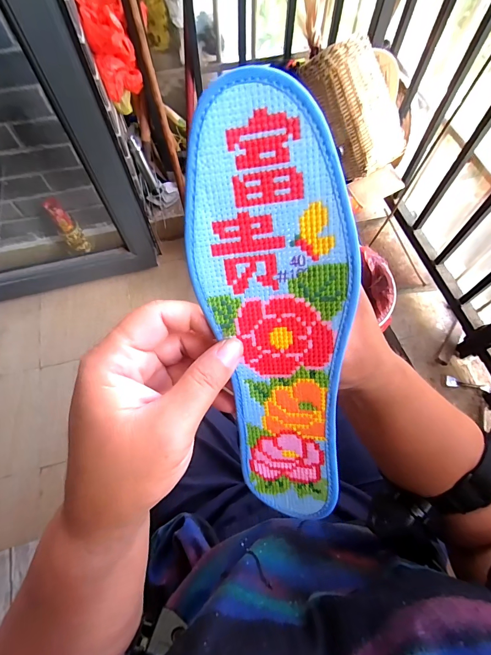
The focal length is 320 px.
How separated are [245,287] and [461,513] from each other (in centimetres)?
25.3

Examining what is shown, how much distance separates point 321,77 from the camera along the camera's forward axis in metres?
0.82

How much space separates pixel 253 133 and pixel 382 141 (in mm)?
940

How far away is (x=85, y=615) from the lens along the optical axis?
17.6 centimetres

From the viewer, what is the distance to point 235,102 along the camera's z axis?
131 millimetres

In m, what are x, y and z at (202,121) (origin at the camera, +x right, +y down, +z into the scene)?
(-0.018, -0.086, 0.135)

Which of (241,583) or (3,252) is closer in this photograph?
(241,583)

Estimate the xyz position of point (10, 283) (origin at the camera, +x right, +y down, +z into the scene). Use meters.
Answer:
(-0.816, -0.154, 1.128)

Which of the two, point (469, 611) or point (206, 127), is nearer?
point (206, 127)

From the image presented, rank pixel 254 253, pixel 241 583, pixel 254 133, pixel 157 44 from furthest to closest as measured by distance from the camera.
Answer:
pixel 157 44 → pixel 241 583 → pixel 254 253 → pixel 254 133

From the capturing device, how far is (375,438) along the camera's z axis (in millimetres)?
255

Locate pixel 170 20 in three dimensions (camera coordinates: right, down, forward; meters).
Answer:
(-0.216, -0.889, 0.938)

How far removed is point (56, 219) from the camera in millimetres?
1018

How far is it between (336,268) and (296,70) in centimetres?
99.0

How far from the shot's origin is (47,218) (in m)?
1.01

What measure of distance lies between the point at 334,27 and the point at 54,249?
1.15 meters

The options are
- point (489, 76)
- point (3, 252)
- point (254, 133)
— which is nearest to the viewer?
point (254, 133)

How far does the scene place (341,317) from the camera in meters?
0.16

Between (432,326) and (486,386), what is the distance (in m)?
0.21

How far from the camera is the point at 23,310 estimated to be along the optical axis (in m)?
1.18

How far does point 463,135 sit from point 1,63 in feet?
3.82

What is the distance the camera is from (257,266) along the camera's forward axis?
0.521 ft

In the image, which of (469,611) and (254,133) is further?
(469,611)
